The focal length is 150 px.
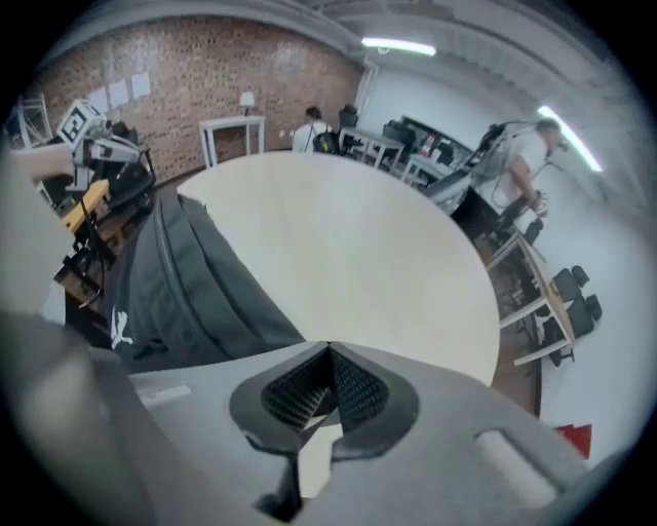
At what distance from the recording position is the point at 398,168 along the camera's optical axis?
141.70 inches

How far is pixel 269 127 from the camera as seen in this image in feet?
7.462

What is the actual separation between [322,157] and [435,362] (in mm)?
800

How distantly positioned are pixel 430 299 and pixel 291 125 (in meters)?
3.837

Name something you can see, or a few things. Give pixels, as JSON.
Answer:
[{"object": "bag", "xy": [195, 289]}]

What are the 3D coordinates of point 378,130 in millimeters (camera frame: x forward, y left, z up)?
(3328, -1301, 3592)

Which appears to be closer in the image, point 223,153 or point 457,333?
point 457,333

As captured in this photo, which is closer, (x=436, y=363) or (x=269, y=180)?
(x=436, y=363)

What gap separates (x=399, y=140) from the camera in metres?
2.994

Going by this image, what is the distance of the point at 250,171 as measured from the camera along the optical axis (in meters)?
0.443

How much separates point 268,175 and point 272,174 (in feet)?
0.049

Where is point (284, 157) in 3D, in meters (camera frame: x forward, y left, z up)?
(0.557, 0.187, 0.442)

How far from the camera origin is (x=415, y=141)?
3116mm

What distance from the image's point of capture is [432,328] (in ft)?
0.768

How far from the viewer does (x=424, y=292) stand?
27.9 cm

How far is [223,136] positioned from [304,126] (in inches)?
69.19

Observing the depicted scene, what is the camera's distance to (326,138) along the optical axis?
3.885 feet

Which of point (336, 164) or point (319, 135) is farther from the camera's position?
point (319, 135)
